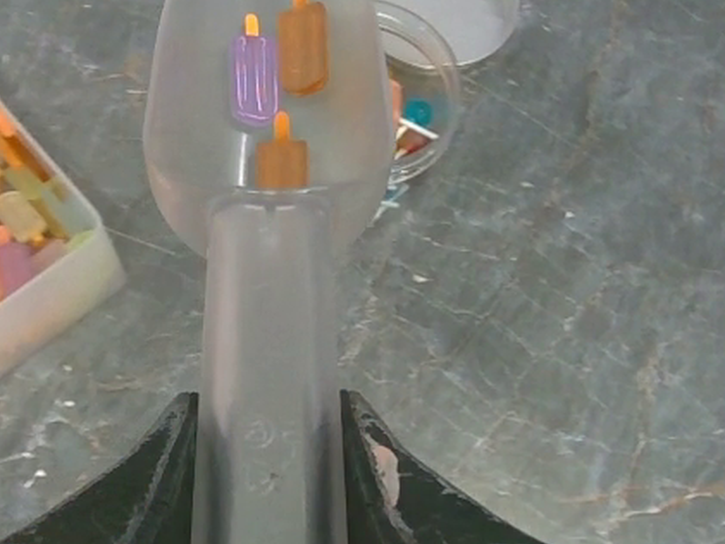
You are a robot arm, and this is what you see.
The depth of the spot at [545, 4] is 41.1 cm.
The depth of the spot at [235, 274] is 13.8 cm.
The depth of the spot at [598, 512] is 31.6 cm.
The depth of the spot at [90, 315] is 32.0 cm.
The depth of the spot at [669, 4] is 42.0 cm.
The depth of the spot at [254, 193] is 15.1 cm.
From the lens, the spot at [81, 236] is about 30.7 cm away.
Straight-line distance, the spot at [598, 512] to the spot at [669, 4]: 26.9 cm.
